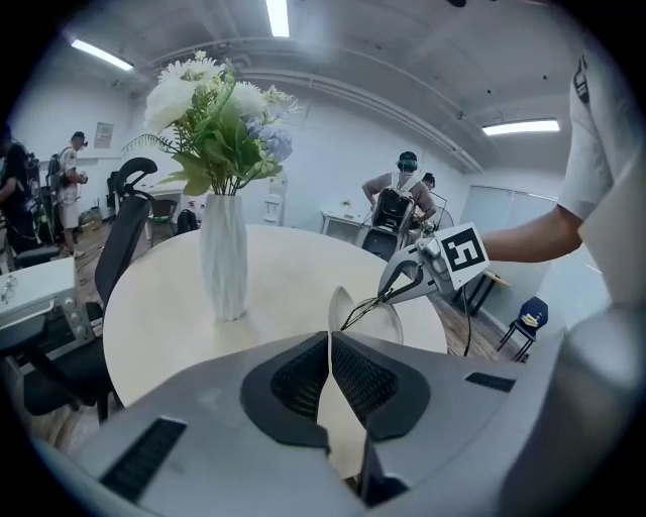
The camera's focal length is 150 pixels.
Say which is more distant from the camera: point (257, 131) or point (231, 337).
point (231, 337)
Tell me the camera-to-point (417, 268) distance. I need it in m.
Somewhere near 0.251 m.
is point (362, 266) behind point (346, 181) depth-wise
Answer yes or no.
no
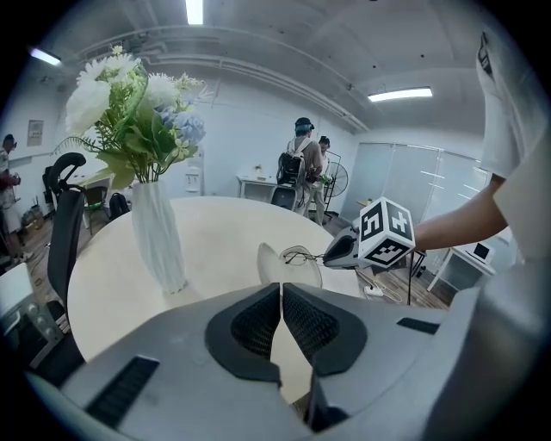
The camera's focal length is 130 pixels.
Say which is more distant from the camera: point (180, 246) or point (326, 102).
point (326, 102)
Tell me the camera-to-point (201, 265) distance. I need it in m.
Somewhere near 0.291 m.
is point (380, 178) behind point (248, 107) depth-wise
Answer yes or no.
yes
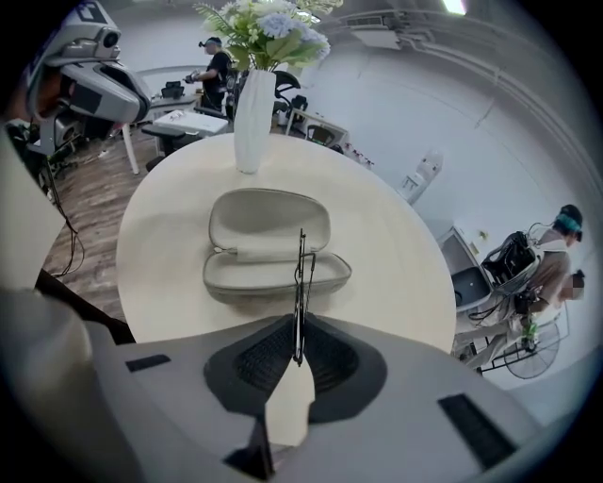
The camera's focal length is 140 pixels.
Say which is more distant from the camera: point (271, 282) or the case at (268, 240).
the case at (268, 240)
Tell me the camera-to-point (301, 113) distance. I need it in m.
Somewhere near 2.318 m.
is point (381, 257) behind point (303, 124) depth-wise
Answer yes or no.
no
